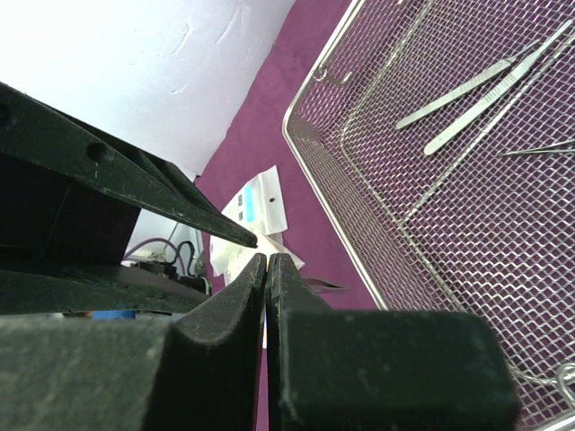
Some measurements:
The point at (443, 173) lies at roughly 29 centimetres from the camera.
The straight-line distance between the point at (297, 129) and the point at (502, 236) is 24 centimetres.
The depth offset of the point at (171, 39) relative to the point at (22, 257) is 46 centimetres.
In camera coordinates, the point at (362, 124) has a depth of 39 centimetres.
